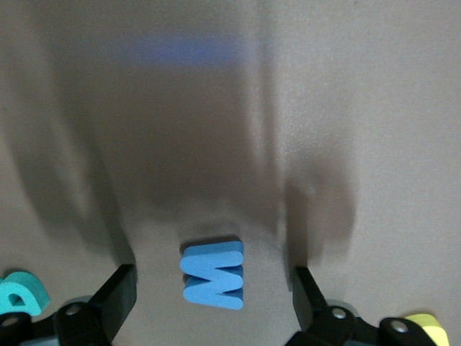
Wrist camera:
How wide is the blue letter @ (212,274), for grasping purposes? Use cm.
2.9
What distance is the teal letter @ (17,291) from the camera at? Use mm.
151
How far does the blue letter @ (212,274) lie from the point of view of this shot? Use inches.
5.5
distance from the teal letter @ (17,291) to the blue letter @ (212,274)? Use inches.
4.3
